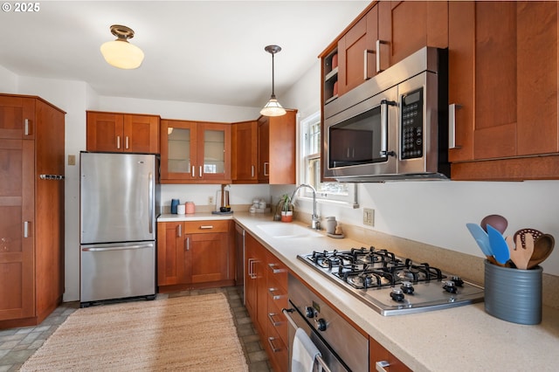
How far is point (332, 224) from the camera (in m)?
2.24
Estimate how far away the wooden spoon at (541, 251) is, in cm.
83.3
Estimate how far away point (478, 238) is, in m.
0.91
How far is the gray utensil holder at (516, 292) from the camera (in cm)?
84.0
